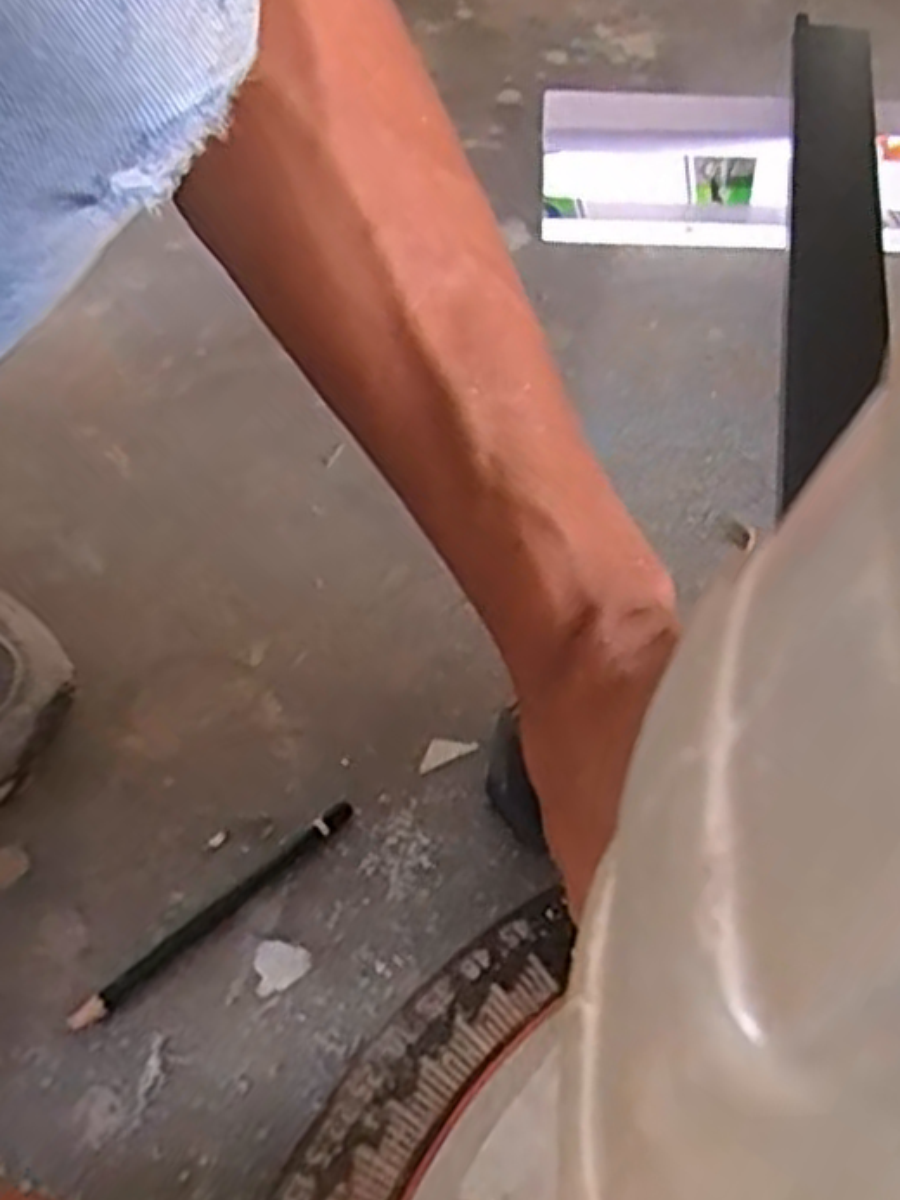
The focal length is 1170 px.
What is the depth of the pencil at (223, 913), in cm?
40.4
